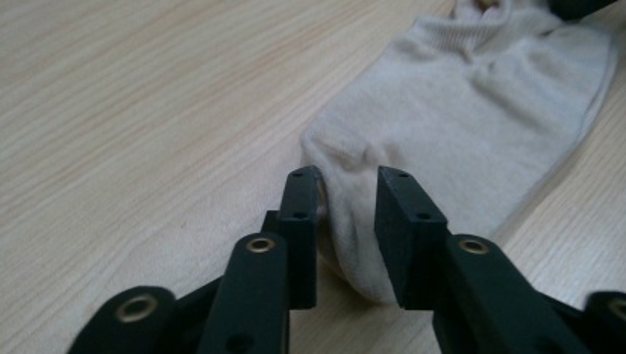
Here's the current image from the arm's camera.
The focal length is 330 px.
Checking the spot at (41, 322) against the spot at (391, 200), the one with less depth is the spot at (391, 200).
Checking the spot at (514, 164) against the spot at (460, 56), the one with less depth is the spot at (514, 164).
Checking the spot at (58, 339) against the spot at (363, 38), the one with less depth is the spot at (58, 339).
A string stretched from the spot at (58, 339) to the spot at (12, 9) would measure 199 mm.
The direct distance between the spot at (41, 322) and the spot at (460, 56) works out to 208 mm.
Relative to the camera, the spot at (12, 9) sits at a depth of 196 mm.
